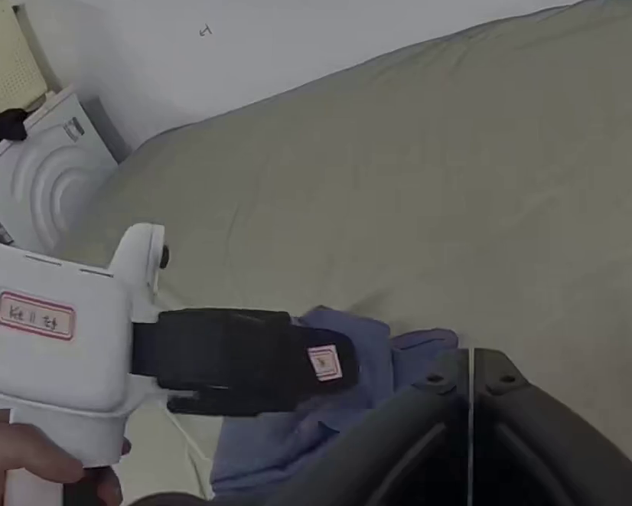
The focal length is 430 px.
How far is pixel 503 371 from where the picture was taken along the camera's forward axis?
3.34 inches

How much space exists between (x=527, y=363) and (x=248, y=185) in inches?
24.78

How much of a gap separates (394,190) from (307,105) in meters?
0.541

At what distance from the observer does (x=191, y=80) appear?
4.722ft

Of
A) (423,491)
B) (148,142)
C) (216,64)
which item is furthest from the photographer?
(148,142)

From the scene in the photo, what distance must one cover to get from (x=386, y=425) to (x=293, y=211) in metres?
0.620

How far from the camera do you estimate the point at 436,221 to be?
50.8 cm

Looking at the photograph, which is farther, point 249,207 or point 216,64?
point 216,64

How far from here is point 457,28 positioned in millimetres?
1061

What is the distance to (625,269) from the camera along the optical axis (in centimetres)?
32.8

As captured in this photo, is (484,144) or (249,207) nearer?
(484,144)

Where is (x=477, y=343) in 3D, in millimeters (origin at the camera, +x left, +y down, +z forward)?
(-139, 85, 370)

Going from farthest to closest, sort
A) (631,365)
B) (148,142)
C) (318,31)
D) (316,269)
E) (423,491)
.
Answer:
(148,142)
(318,31)
(316,269)
(631,365)
(423,491)

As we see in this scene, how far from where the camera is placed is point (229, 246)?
2.304 feet

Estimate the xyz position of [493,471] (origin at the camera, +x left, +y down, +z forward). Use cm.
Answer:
(-2.9, 4.3, 7.2)

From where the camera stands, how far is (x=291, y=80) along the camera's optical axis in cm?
132.8

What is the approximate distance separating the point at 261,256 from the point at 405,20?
854mm

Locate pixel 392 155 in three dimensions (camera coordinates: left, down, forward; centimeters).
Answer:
(-11.8, -15.4, 66.9)

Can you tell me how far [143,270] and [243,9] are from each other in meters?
1.234

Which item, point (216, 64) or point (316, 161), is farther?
point (216, 64)

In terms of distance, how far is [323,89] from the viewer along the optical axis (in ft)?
3.573

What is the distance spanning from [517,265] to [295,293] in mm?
267

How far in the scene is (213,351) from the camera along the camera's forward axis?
0.667 feet
